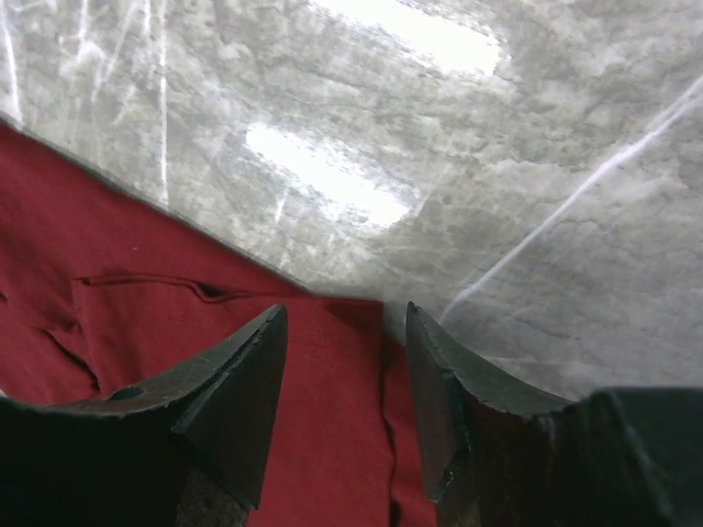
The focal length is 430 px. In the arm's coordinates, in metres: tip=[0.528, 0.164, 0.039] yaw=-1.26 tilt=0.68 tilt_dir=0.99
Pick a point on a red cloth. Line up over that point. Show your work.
Red cloth: pixel (166, 318)
Where the gripper would land: (368, 294)
Error right in the picture: about -0.104 m
Error up in the picture: about -0.031 m
Picture right, in the arm's axes = (cos(yaw), sin(yaw)) = (cos(-1.26), sin(-1.26)) = (0.306, -0.952)
Picture up, in the arm's axes = (-sin(yaw), cos(yaw)) = (0.952, 0.306)
Move = error right * picture right + error up * picture up = -0.104 * (0.306, -0.952) + (-0.031) * (0.952, 0.306) = (-0.061, 0.090) m
New position = tip + move = (0.528, 0.164) + (-0.061, 0.090) = (0.467, 0.254) m
Length of the move = sqrt((-0.061)^2 + 0.090^2) = 0.109 m
Lined up already (within 0.02 m)? 0.109 >= 0.02, so no
